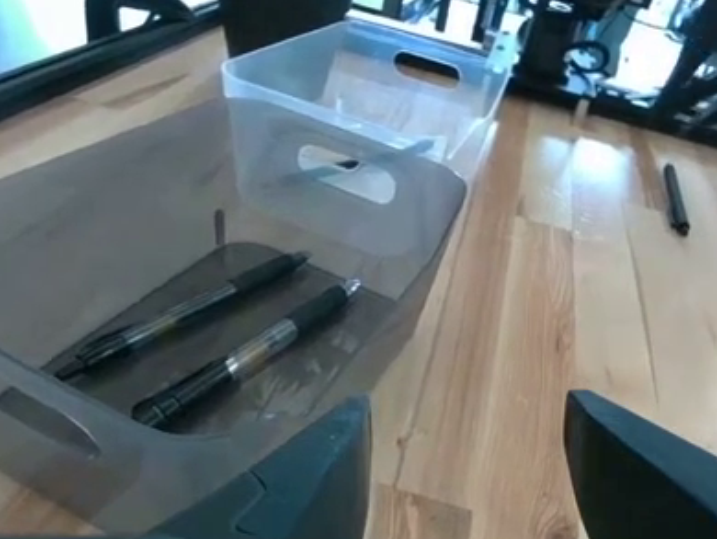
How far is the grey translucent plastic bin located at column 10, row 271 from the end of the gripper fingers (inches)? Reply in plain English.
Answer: Straight-line range from the fingertips to the grey translucent plastic bin located at column 10, row 271: 7.9 inches.
